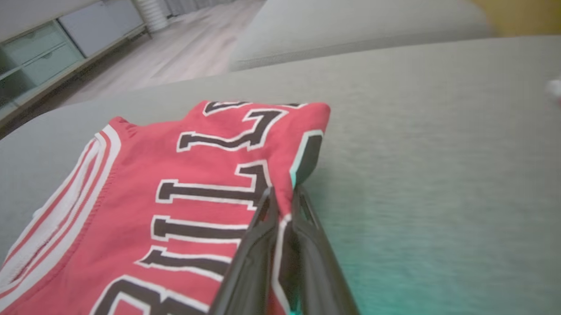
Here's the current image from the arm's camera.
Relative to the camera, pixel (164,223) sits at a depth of 11.3cm.
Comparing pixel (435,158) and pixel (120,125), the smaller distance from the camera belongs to pixel (435,158).
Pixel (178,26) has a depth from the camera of 277.3cm.
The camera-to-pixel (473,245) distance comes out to 10.4cm.
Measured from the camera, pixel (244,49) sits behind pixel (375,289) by 42.1cm.
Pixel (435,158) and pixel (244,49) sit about 48.2cm from each other.
